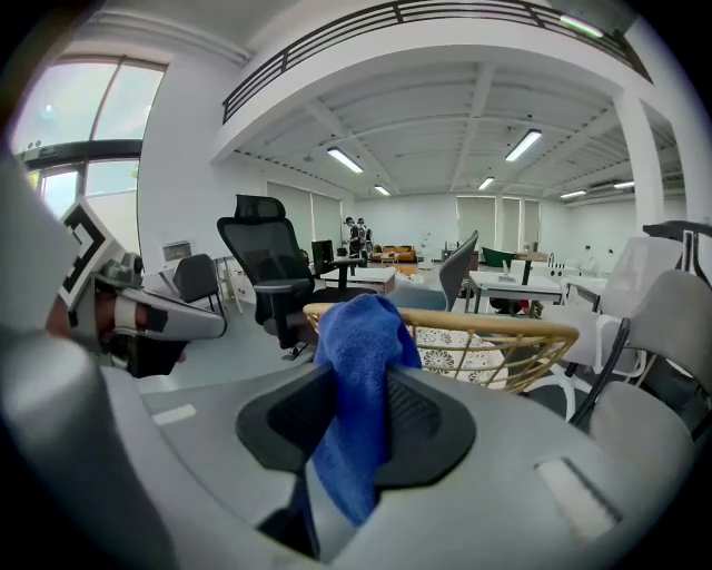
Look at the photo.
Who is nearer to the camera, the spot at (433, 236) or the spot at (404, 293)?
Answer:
the spot at (404, 293)
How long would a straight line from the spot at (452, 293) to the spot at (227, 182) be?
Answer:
3.69m
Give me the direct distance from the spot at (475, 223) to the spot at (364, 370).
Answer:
6.11m
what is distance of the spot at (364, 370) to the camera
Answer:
0.09m
